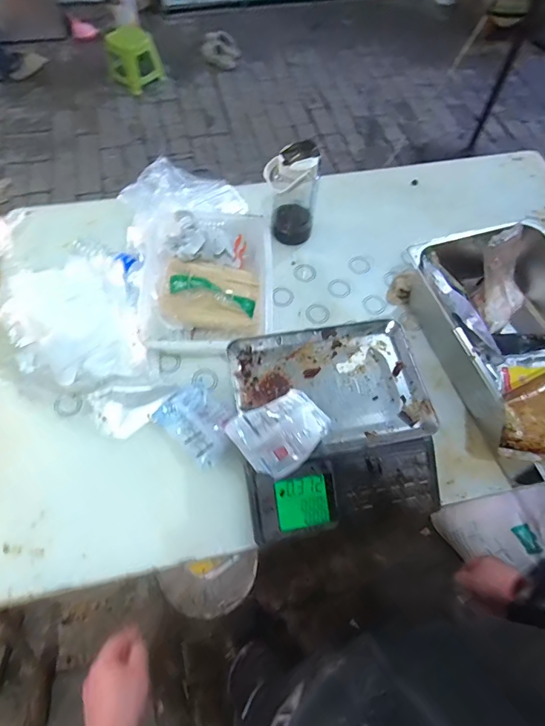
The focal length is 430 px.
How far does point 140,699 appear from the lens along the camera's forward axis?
21.18 inches

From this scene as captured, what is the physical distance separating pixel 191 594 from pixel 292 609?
0.521 meters

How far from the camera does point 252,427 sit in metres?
0.669

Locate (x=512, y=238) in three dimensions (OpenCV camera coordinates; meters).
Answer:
(0.513, -0.266, 0.917)

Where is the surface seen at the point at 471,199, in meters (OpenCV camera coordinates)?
(0.585, -0.482, 1.263)

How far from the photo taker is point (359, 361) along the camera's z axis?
79.6cm

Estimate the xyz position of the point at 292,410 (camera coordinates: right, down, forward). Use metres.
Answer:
(0.032, 0.077, 0.692)

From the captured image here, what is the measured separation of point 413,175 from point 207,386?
36.99 inches

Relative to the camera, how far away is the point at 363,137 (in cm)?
257.3

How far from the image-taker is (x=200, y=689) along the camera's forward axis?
4.131 ft

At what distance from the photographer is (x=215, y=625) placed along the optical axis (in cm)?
127.8

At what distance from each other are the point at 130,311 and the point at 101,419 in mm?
224

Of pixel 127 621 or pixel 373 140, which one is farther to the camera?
pixel 373 140

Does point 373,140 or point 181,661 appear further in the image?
point 373,140

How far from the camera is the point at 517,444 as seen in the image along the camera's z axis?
2.253 feet

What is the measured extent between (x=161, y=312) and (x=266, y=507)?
1.460 feet

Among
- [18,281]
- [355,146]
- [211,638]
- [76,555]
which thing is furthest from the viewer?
[355,146]

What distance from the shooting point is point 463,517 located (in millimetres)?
1287

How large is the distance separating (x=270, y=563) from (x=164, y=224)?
111.4 centimetres

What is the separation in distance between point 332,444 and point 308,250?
572 mm

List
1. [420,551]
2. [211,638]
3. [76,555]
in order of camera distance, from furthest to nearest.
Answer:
[420,551] > [211,638] > [76,555]

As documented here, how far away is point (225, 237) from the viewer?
977 mm

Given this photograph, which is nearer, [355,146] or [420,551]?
[420,551]
